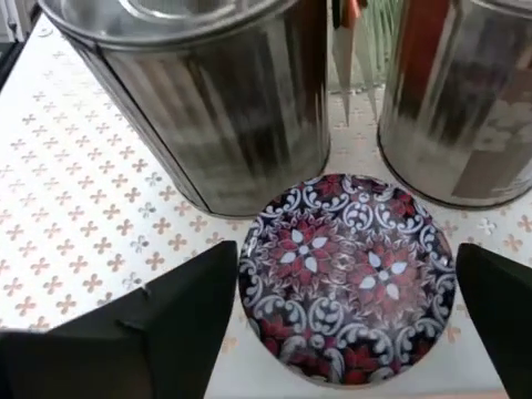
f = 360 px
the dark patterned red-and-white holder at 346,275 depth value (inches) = 4
